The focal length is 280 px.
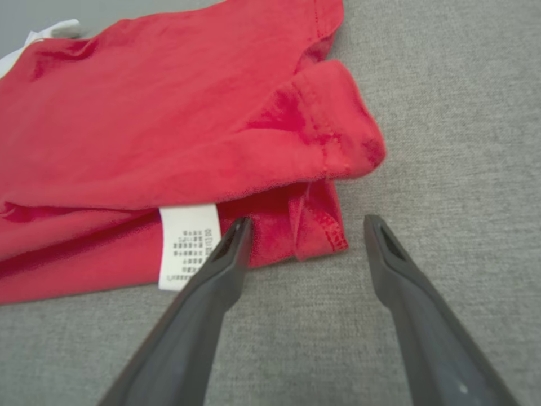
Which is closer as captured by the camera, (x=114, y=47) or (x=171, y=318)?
(x=171, y=318)

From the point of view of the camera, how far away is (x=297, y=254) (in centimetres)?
10.4

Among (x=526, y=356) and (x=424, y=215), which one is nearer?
(x=526, y=356)

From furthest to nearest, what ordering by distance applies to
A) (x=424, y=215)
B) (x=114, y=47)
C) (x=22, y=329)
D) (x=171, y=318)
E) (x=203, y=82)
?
(x=114, y=47), (x=203, y=82), (x=22, y=329), (x=424, y=215), (x=171, y=318)

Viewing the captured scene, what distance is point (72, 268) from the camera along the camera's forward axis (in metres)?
0.14

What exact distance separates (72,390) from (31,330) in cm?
3.9

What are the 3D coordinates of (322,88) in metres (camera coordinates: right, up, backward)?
(0.018, 0.038, -0.092)

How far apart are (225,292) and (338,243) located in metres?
0.04

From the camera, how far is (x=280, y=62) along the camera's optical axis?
0.546 feet

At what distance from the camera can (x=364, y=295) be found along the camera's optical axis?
0.10 m

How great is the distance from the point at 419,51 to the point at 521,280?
123mm

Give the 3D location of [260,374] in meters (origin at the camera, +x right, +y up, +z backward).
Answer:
(-0.003, -0.059, -0.097)

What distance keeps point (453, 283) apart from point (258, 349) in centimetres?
7.2

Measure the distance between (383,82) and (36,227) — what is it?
183mm

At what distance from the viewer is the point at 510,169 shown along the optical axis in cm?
9.9

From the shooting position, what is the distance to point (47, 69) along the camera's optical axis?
25.6cm

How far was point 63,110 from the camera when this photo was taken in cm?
21.4

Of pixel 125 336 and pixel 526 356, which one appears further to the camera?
pixel 125 336

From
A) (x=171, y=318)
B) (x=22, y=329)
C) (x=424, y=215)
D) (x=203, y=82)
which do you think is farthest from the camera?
(x=203, y=82)

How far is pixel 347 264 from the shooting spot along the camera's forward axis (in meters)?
0.10

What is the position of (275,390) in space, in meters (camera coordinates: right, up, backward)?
(0.002, -0.063, -0.093)

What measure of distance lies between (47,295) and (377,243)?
0.494 ft

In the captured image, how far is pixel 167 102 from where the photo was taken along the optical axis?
0.18 meters
